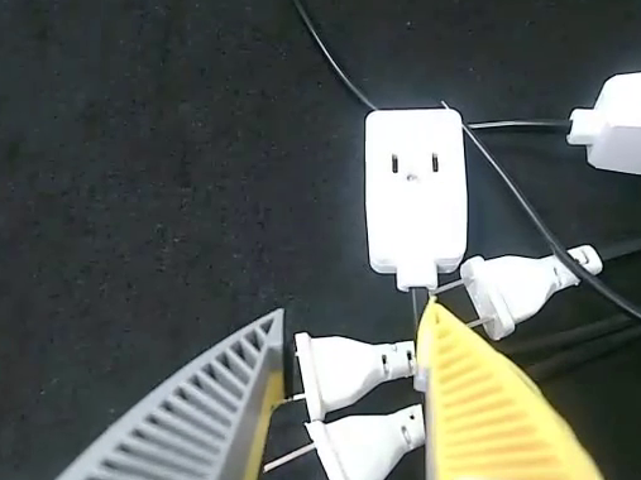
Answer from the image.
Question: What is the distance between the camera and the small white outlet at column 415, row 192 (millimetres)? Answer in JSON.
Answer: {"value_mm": 167}

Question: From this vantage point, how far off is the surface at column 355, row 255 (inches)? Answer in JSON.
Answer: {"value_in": 7.1}

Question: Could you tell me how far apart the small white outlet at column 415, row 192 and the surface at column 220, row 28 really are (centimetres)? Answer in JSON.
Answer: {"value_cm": 10.8}

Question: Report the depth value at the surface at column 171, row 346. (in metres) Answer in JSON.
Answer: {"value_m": 0.175}

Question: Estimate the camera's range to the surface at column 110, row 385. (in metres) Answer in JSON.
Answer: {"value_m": 0.172}

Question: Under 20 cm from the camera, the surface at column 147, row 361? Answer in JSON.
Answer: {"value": true}

